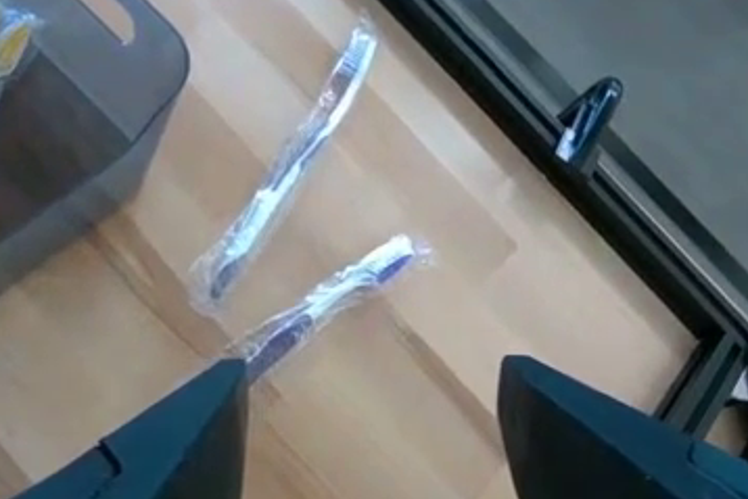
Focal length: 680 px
Which way to the toothbrush @ (5, 49) from the tool tip, left or right?
left
Self-check: in my camera frame, up or down to aim at the toothbrush @ (5, 49)?
up
